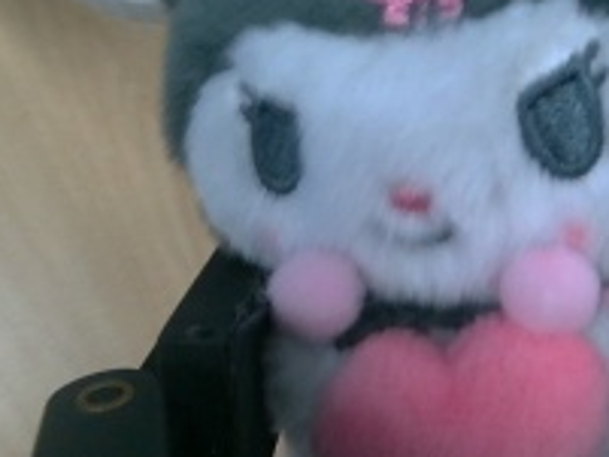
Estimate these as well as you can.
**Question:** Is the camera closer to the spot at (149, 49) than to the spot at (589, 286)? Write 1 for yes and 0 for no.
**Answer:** 0

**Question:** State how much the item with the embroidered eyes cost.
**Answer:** Can't tell from the photo

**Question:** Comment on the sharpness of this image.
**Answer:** The image is soft and slightly blurry, with little fine detail.

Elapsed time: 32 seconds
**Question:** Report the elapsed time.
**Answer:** 32 seconds

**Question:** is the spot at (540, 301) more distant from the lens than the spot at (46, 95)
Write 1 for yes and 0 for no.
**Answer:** 0

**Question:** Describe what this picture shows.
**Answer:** A plush character with a white face, a dark hood and a pink heart is seen close up beside black gripper parts, with a light wood-like surface behind it.

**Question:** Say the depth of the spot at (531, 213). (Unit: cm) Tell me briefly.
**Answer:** Maybe 6.8 cm.

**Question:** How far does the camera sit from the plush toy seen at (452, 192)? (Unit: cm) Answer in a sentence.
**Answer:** I'd estimate 6.9 cm.

